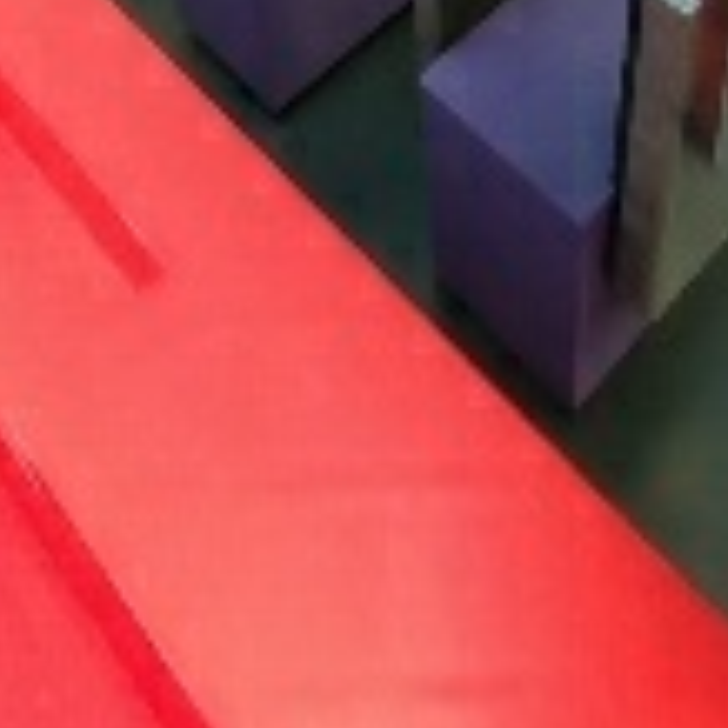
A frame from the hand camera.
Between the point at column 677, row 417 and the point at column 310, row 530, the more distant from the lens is the point at column 677, row 417.
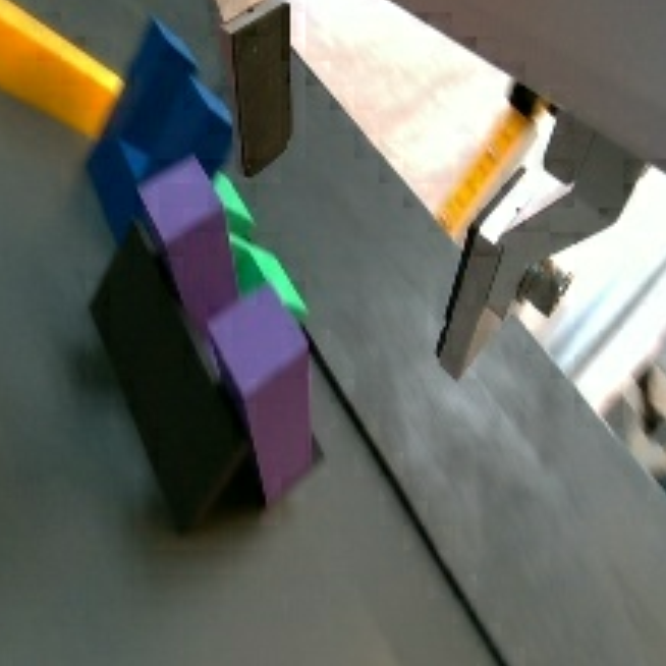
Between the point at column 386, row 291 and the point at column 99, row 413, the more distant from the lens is the point at column 386, row 291.
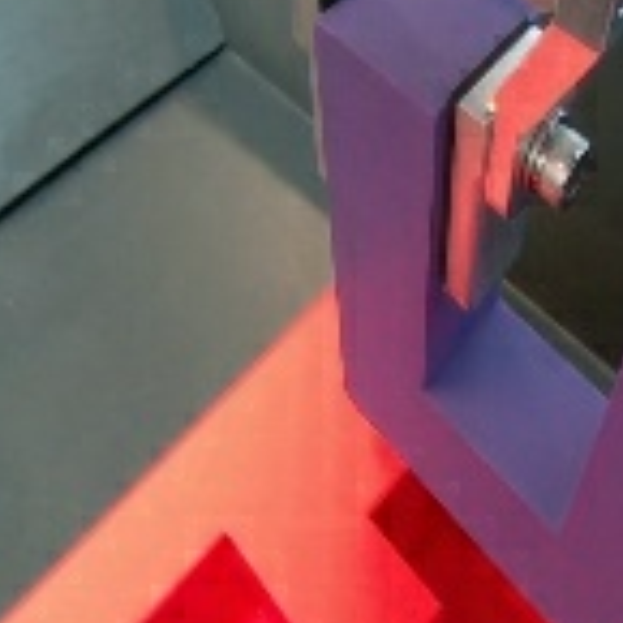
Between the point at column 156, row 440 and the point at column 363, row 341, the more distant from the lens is the point at column 156, row 440.
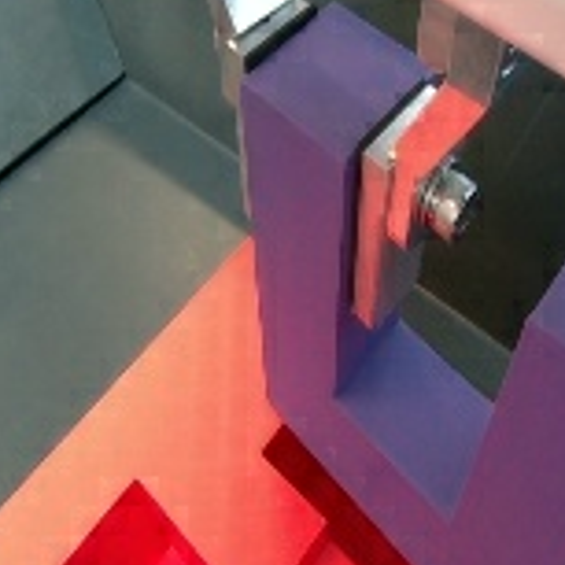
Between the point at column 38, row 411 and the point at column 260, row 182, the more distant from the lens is the point at column 38, row 411.
